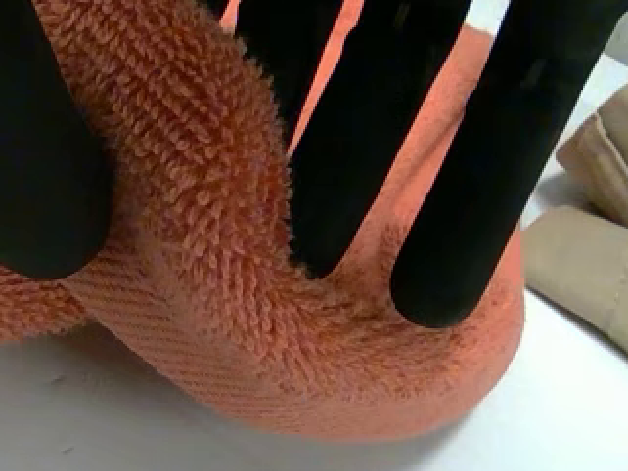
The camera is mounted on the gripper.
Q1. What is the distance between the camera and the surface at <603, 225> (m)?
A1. Around 0.266 m

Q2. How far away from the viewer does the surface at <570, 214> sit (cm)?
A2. Around 27.8 cm

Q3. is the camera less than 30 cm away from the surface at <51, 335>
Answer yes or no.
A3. Yes

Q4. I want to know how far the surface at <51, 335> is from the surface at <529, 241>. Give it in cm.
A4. Around 16.7 cm

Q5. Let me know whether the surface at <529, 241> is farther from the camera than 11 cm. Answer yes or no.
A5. Yes

